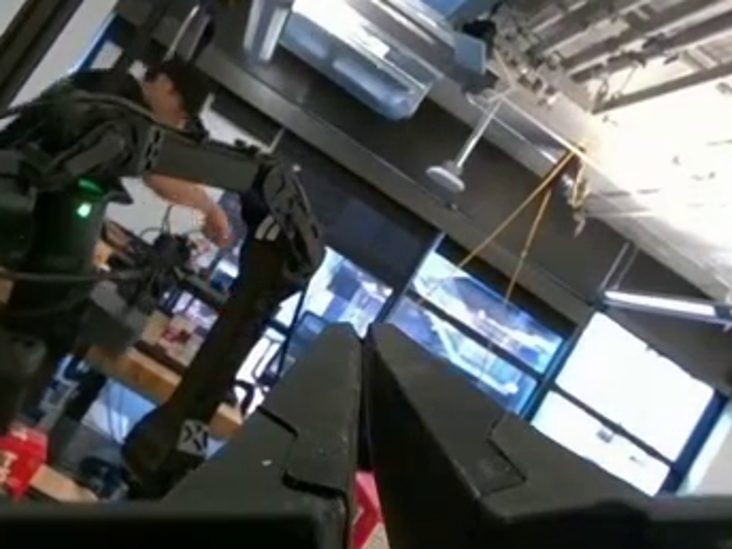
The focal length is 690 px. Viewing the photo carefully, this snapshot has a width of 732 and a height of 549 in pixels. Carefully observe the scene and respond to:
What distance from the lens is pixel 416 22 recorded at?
3639mm

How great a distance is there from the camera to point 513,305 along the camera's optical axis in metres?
4.91

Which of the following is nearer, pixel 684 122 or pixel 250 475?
pixel 250 475

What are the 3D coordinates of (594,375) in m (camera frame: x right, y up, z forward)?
(1.549, -0.685, 4.942)

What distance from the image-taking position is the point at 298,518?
0.120 feet

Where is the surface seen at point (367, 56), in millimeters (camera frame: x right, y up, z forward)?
(0, 1318, 4182)

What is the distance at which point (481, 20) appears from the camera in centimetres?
337.5

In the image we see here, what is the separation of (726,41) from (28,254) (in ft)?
10.89

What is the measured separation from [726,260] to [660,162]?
2.961ft

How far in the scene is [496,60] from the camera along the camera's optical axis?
3699mm

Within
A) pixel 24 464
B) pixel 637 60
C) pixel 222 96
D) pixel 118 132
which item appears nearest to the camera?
pixel 118 132

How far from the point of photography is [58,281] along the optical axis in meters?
0.51

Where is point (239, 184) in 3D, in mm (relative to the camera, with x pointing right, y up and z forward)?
(-115, 82, 622)

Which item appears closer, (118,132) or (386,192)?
(118,132)

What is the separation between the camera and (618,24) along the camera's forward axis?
3343 millimetres

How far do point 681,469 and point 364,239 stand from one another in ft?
8.79

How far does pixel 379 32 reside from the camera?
3.75 metres

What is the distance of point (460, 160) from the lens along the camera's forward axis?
477.5 cm

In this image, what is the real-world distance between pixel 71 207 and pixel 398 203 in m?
4.28

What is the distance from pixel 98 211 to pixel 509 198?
15.028 ft

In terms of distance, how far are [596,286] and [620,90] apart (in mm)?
1638

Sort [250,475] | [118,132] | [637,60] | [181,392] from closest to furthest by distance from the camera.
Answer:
1. [250,475]
2. [118,132]
3. [181,392]
4. [637,60]

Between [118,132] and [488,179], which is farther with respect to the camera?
[488,179]
